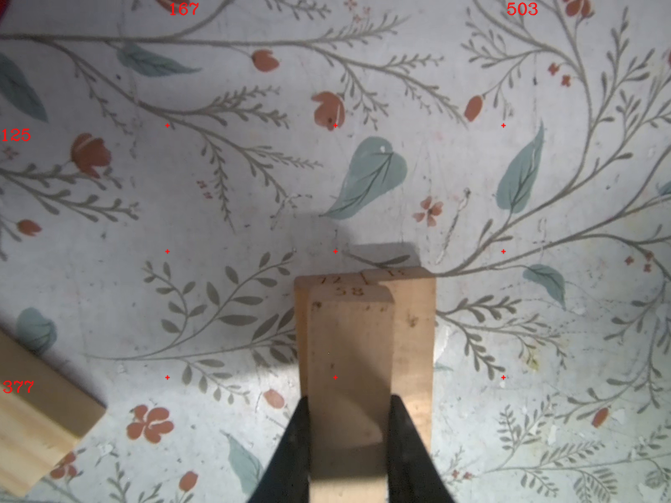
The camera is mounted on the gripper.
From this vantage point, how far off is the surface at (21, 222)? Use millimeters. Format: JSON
{"result_mm": 97}

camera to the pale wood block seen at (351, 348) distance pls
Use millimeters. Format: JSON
{"result_mm": 81}

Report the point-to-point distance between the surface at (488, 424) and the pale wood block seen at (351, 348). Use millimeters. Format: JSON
{"result_mm": 96}

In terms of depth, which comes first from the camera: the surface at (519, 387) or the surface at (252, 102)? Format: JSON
{"result": "surface at (252, 102)"}

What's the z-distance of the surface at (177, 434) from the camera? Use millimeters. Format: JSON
{"result_mm": 116}

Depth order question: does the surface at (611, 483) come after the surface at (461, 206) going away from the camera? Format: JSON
{"result": true}

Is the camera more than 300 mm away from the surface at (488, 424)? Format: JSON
{"result": false}

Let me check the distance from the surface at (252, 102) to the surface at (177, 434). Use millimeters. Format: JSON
{"result_mm": 121}

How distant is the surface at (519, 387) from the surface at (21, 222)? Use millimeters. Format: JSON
{"result_mm": 200}

